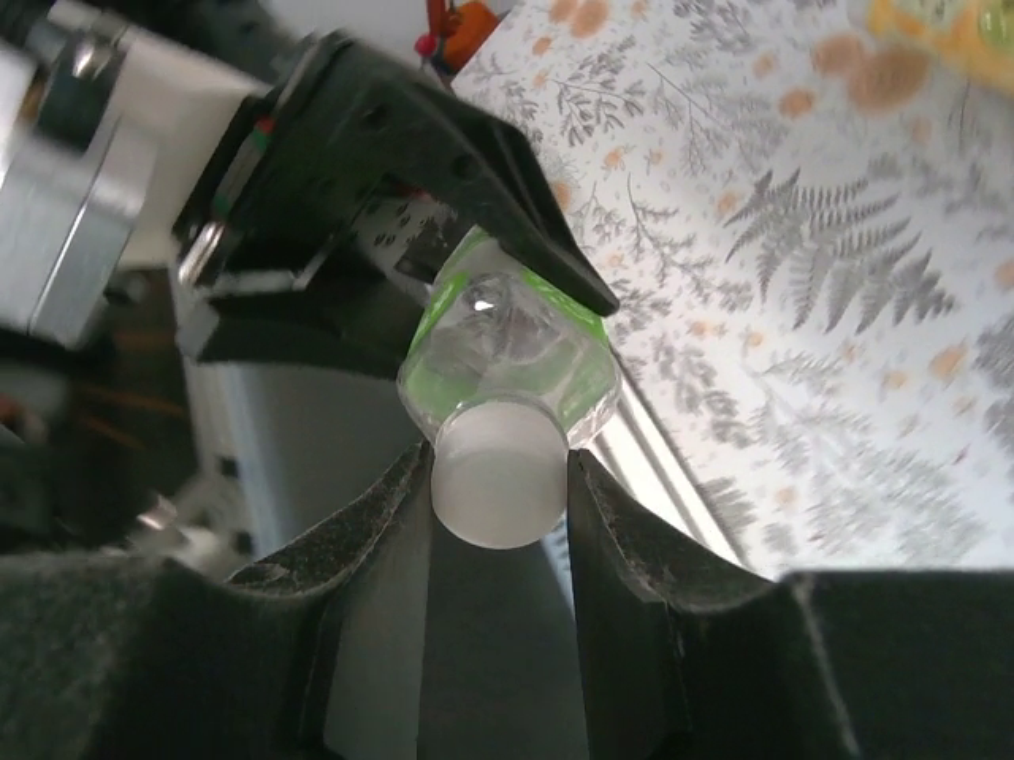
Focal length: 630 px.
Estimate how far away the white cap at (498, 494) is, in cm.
14.0
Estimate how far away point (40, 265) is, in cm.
12.1
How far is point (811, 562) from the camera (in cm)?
38.1
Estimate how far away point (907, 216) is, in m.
0.384
